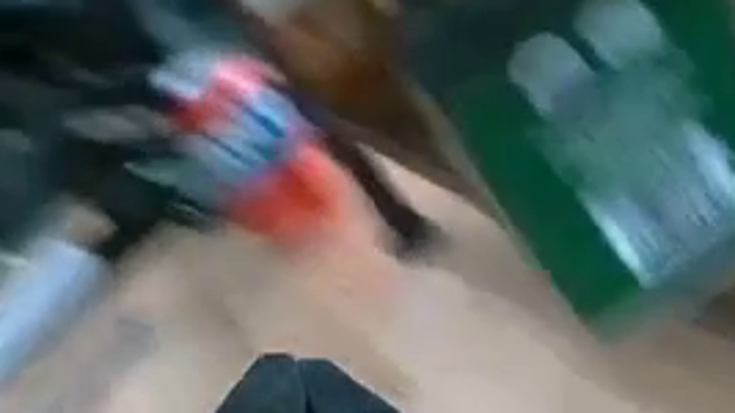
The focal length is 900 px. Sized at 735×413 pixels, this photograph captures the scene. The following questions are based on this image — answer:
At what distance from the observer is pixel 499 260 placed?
44.6cm

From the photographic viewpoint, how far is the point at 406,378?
41.8 centimetres

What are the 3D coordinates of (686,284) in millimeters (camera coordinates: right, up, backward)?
(72, -18, -220)

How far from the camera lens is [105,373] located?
576 millimetres

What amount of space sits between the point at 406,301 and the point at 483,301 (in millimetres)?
47

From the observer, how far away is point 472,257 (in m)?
0.460

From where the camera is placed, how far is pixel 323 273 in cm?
52.3

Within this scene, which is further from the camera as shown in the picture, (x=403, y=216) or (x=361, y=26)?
(x=403, y=216)

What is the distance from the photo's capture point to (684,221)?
21.3cm

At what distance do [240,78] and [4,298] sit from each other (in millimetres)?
223

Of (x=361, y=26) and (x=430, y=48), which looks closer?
(x=430, y=48)

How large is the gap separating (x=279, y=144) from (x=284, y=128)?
1.2 cm

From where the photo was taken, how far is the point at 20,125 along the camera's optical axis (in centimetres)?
49.0

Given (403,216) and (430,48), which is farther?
(403,216)

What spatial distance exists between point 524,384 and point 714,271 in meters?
0.167

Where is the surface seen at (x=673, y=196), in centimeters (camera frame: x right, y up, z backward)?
(6.6, 0.2, -21.0)

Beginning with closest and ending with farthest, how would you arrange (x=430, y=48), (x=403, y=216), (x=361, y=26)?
1. (x=430, y=48)
2. (x=361, y=26)
3. (x=403, y=216)

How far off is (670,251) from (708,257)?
1.0 cm

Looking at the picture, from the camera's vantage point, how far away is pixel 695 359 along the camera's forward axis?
0.345 meters

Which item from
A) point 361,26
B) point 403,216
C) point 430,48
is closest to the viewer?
point 430,48

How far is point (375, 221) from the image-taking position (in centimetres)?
53.6

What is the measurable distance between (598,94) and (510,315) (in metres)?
0.230

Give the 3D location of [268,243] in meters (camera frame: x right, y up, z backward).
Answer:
(-0.067, -0.025, -0.588)
